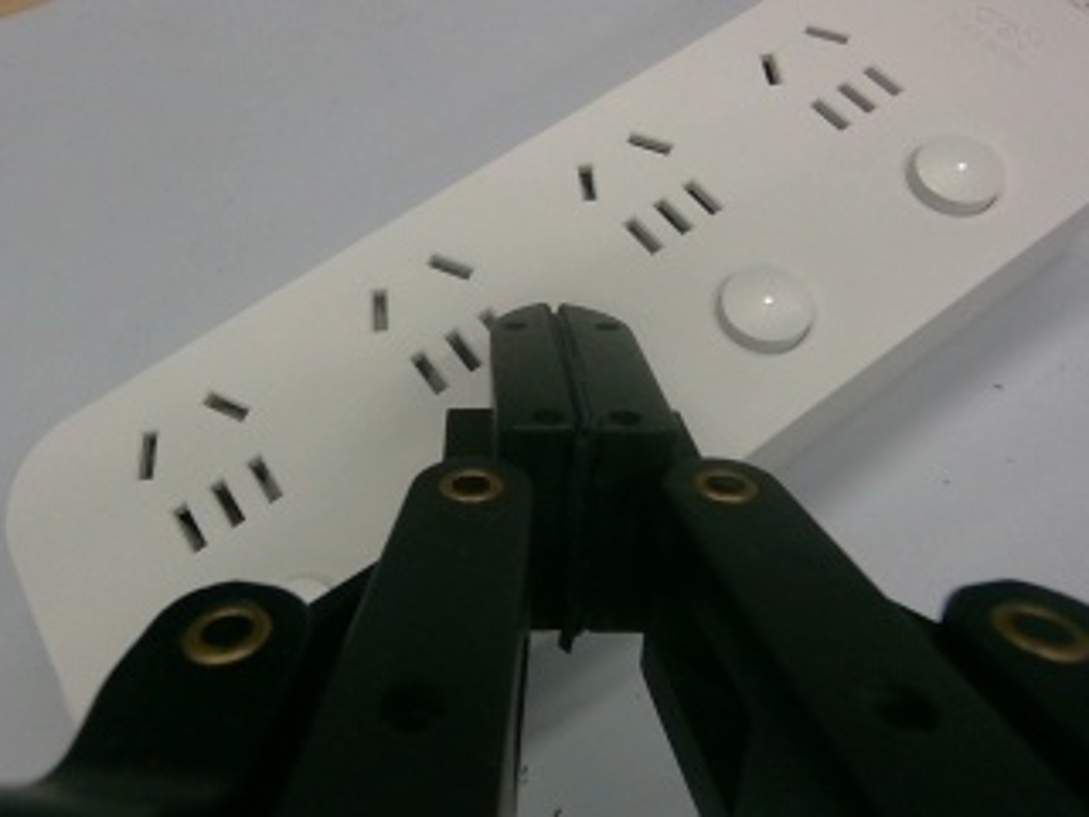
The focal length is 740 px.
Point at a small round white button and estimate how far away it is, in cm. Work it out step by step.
Position in the image: (767, 301)
Endpoints: (719, 309), (815, 309)
Apparent span = 815 - 719 = 96 px
Physical span ≈ 1.4 cm
Distance = focal length × physical span / apparent span = 740 × 1.4 / 96 = 10.8 cm
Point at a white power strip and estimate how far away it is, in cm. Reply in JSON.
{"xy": [801, 195], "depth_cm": 12.2}
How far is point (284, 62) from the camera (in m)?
0.19
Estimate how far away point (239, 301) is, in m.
0.16
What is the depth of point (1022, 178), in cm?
12.0
